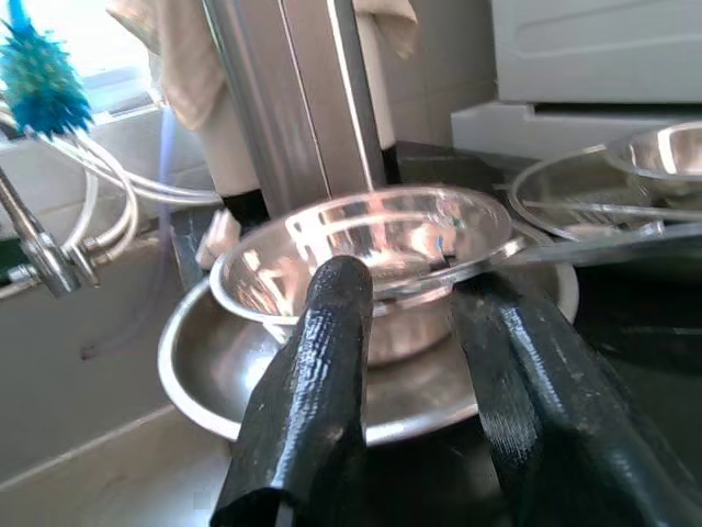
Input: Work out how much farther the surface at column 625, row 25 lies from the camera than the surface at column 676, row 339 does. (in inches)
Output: 8.3
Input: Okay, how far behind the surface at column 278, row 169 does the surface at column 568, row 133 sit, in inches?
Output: 4.4
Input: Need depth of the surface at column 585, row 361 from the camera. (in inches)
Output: 2.5
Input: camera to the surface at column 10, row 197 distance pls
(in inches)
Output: 13.3
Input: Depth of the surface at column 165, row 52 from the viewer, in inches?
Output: 15.0
